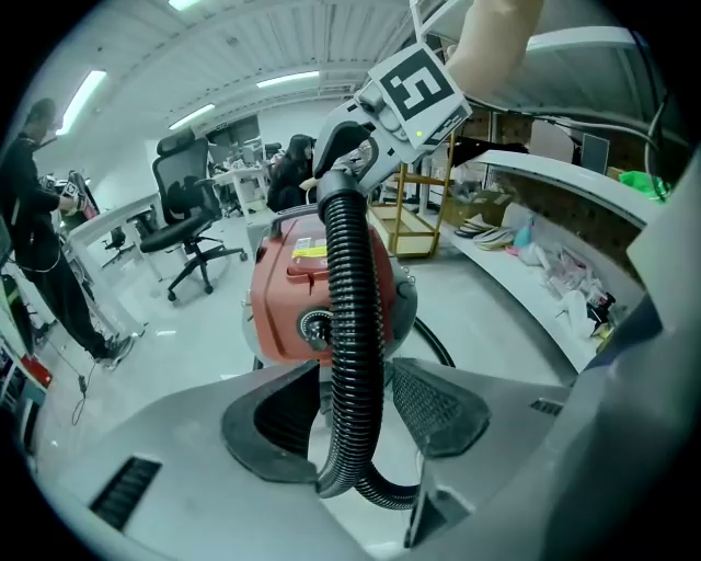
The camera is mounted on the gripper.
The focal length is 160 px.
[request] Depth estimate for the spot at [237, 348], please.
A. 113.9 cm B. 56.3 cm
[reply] B
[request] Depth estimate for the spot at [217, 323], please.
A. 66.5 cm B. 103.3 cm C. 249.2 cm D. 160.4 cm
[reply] A
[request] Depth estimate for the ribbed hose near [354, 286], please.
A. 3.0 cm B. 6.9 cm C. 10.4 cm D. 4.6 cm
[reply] C
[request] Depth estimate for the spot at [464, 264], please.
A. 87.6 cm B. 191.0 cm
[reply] A
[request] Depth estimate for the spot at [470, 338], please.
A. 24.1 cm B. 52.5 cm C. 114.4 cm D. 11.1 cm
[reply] B
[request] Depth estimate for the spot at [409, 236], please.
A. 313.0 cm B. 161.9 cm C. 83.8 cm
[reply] C
